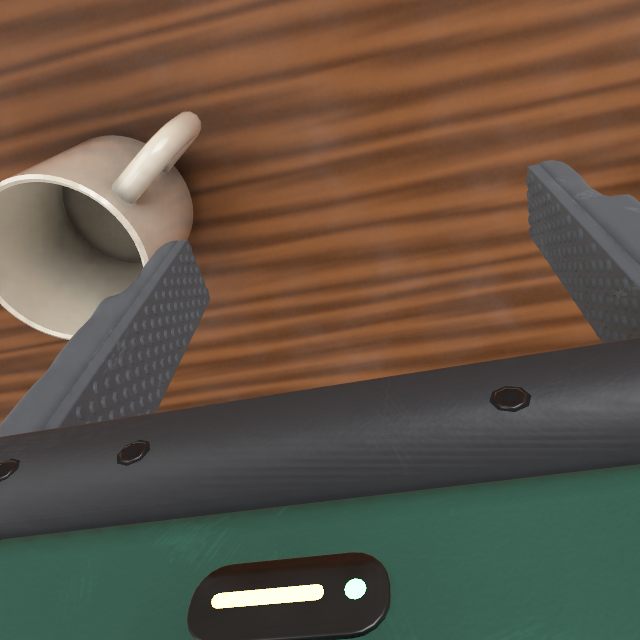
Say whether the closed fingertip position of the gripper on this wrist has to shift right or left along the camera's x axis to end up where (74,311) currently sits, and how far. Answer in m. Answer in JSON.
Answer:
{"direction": "left", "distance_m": 0.128}

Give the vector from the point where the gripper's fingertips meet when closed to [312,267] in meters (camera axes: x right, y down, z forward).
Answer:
(-0.016, -0.002, 0.126)

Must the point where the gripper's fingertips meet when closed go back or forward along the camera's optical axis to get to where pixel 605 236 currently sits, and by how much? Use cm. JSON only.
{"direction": "back", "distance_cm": 6.5}

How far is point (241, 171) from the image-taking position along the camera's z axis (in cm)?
28.3

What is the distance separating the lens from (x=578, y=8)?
23.7cm

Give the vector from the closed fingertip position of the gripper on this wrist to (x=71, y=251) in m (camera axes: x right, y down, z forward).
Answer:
(-0.142, -0.009, 0.107)

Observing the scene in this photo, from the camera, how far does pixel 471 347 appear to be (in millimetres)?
329

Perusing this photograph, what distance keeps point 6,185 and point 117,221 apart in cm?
8.4

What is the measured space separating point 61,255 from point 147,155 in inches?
3.96

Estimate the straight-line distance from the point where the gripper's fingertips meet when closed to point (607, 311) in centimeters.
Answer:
8.6

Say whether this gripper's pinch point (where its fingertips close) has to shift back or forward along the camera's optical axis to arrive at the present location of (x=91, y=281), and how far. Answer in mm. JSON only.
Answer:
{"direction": "forward", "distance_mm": 101}

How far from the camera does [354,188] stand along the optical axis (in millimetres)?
284

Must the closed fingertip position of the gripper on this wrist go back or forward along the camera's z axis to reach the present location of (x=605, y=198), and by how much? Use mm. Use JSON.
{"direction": "back", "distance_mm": 51}

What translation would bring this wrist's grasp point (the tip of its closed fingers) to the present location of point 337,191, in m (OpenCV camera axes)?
(-0.003, -0.039, 0.102)

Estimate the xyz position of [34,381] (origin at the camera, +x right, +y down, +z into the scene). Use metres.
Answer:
(-0.189, 0.041, 0.366)

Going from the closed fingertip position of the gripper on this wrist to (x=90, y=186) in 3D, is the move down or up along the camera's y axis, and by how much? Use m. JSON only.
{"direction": "up", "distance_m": 0.024}

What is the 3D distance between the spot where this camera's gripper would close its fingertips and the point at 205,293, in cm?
5.6

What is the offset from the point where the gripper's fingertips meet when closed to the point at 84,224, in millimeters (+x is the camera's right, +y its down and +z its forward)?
(-139, -24, 115)

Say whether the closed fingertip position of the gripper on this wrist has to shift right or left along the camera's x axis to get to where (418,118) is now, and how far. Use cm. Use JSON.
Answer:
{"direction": "right", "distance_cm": 3.5}

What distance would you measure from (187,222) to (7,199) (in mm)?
80
